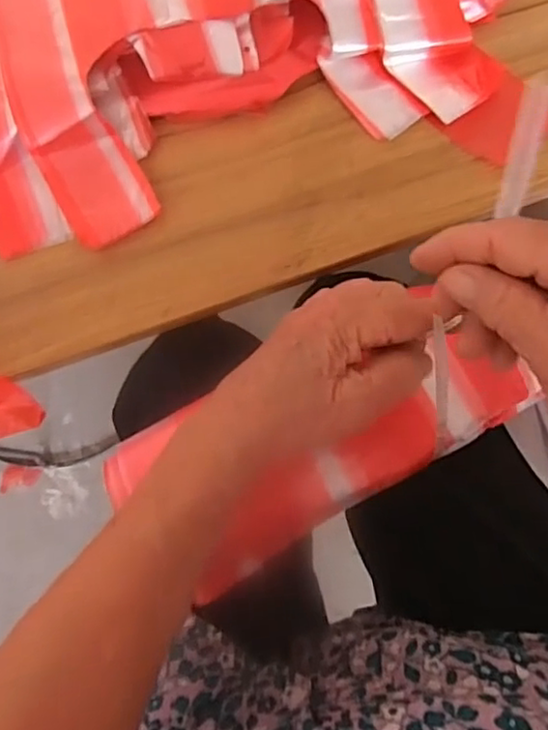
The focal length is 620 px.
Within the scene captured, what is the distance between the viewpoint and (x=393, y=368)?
280mm

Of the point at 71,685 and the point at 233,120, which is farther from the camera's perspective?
the point at 233,120

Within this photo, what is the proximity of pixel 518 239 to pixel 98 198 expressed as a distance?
0.272 metres

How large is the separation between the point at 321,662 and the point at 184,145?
32.5 centimetres

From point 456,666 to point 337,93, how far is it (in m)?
0.341

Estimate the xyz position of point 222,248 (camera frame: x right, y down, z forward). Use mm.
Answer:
(-33, -76, 395)

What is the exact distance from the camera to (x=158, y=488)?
27.9cm

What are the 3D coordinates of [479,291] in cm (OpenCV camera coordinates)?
(8.3, -3.1, 25.2)

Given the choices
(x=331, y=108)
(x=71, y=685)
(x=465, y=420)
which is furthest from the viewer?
(x=331, y=108)

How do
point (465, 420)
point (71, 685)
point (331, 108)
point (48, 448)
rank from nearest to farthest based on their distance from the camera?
1. point (71, 685)
2. point (465, 420)
3. point (331, 108)
4. point (48, 448)

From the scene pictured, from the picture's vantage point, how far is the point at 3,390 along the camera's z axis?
0.393 m

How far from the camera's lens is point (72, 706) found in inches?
10.31

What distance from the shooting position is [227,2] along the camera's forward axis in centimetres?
35.2

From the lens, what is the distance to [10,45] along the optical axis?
0.375 m

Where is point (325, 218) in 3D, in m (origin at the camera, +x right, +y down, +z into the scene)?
(0.033, -0.097, 0.395)

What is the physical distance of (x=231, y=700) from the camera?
14.35 inches

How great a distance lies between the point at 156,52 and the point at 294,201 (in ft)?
0.431

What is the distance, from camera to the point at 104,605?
26.6cm

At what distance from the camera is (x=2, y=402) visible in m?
0.394

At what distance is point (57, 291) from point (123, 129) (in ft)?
0.386

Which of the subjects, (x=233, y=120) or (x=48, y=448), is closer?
(x=233, y=120)

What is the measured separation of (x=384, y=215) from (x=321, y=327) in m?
0.150

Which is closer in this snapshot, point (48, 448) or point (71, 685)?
point (71, 685)
